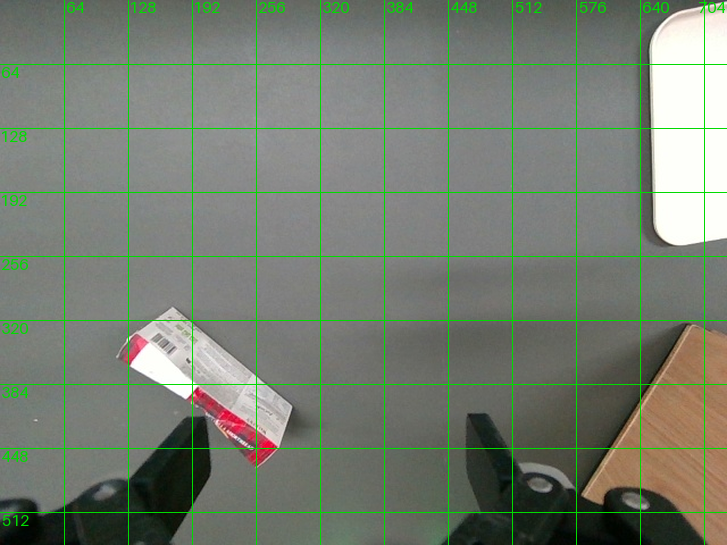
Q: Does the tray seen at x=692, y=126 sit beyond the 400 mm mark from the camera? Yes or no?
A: Yes.
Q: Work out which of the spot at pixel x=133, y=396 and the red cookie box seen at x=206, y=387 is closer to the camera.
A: The red cookie box seen at x=206, y=387.
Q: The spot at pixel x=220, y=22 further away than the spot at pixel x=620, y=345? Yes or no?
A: No.
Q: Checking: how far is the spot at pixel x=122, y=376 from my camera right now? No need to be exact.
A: 614 mm.
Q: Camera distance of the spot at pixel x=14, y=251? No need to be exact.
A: 571 mm.
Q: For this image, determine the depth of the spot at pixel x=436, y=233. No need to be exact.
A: 555 mm.
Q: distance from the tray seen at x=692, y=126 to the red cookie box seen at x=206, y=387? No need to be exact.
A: 650 mm.
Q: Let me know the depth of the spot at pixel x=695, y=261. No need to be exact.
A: 558 mm.
